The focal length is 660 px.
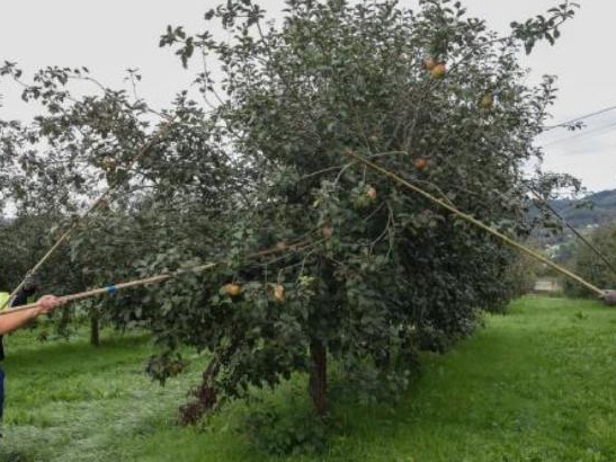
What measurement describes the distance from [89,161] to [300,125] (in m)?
2.05

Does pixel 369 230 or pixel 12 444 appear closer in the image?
pixel 369 230

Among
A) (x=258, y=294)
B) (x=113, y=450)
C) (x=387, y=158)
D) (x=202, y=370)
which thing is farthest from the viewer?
(x=202, y=370)

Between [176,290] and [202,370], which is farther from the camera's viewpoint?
[202,370]

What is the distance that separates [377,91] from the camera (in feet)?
16.9

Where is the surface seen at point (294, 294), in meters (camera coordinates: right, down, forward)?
(-0.09, 0.41, 4.23)

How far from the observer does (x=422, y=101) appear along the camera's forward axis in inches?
205

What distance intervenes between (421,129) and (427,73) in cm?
44

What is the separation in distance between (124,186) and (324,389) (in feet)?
8.72

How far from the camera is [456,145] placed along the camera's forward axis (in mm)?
5350

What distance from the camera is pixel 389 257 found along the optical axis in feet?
16.4

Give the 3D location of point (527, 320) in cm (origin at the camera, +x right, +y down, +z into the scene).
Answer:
(593, 242, 1783)

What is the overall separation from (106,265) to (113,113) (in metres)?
1.33

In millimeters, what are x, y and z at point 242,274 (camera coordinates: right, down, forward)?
(-484, 321, 4867)

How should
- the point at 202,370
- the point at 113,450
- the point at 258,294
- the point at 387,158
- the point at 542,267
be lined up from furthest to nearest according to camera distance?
the point at 542,267, the point at 202,370, the point at 113,450, the point at 387,158, the point at 258,294

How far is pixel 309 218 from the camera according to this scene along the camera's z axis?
196 inches

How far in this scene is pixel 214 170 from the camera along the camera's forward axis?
5697 mm

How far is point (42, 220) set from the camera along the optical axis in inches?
521

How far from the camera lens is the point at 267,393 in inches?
313

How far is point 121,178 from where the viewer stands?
568cm

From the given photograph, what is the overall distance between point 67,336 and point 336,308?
355 inches

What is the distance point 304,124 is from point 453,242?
1.63 m
